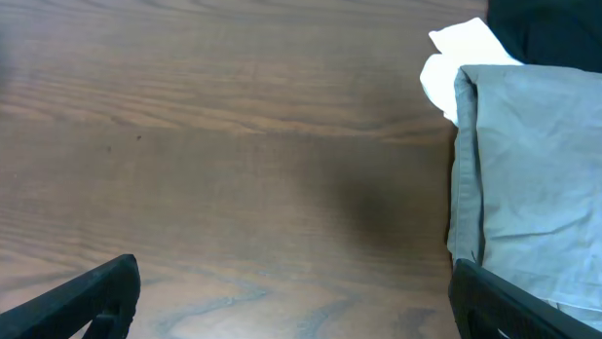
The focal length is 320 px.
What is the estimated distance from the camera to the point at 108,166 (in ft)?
1.241

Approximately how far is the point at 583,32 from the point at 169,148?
21.61 inches

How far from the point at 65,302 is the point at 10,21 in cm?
65.7

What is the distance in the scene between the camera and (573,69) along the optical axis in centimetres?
33.7

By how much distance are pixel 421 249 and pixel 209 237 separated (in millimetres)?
221

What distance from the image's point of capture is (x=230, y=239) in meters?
0.337

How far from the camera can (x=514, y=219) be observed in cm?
28.0

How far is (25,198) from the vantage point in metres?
0.364

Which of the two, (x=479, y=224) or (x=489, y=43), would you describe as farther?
(x=489, y=43)

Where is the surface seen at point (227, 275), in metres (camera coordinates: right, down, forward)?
(-0.075, 0.108, 0.321)

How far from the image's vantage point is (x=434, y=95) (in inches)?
15.33

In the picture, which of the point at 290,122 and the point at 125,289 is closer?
the point at 125,289

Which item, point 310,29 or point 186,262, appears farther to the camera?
point 310,29

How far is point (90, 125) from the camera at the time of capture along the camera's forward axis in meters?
0.405

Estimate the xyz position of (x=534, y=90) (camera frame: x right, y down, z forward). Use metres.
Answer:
(0.242, -0.083, 0.330)

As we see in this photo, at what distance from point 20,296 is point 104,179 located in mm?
141

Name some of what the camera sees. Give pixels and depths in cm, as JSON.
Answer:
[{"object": "folded khaki-grey garment", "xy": [541, 159], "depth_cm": 30.0}]

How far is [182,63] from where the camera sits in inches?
17.40
